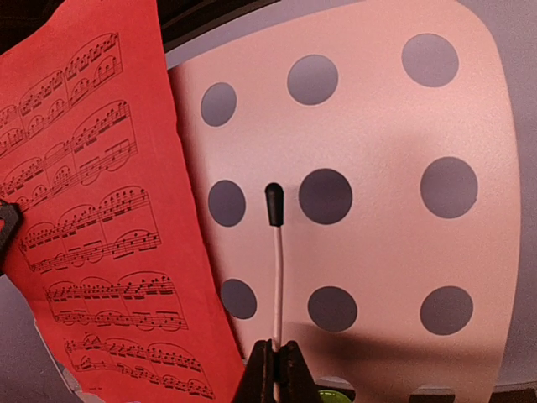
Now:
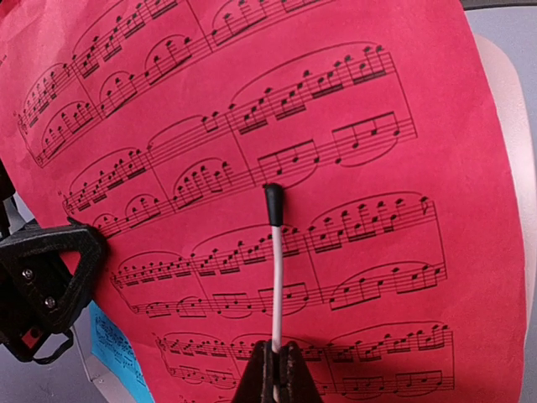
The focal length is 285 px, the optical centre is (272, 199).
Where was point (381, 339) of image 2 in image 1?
moved
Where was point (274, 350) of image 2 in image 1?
on the gripper
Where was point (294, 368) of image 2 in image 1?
on the gripper
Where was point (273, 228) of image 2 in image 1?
moved
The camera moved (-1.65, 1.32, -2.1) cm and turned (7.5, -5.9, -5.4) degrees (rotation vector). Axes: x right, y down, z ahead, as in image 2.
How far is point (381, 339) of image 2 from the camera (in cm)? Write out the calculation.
Match in image 1: it moved, so can't triangulate
Estimated depth ≈ 9.2 cm
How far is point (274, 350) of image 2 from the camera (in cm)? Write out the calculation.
Match in image 1: it moves with the camera, so can't triangulate
Estimated depth ≈ 8.4 cm
